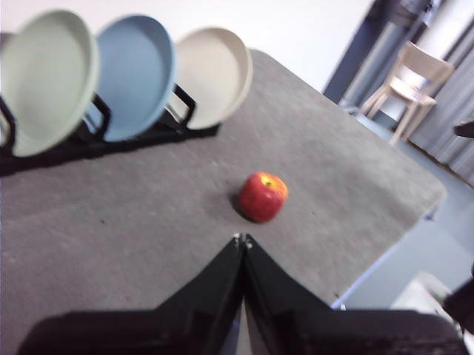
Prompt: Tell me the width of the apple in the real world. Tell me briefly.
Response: Roughly 6.6 centimeters.

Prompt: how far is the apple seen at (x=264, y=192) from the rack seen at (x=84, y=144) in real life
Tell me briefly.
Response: Looks like 26.6 centimeters.

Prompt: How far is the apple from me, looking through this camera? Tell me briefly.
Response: It's about 49.1 centimeters away.

